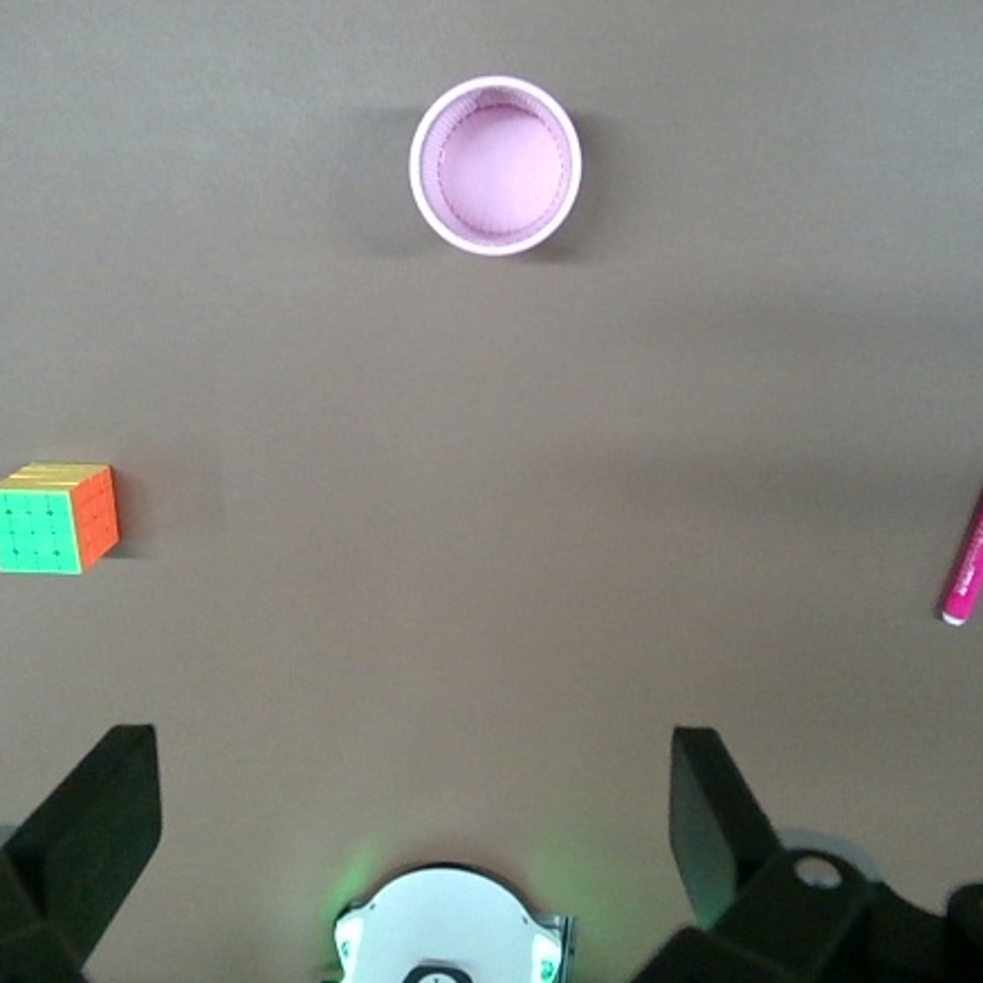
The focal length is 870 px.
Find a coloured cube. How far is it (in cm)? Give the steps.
Pixel: (50, 512)
Opposite edges: (51, 463), (51, 573)
Apparent span = 573 - 463 = 110 px
Physical span: about 7.7 cm
Distance from the camera = focal length * physical span / apparent span = 870 * 7.7 / 110 = 60.9 cm
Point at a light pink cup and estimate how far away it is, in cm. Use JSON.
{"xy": [494, 164], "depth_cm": 53.9}
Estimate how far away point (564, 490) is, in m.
0.60
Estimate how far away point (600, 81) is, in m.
0.53
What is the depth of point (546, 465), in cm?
60.0
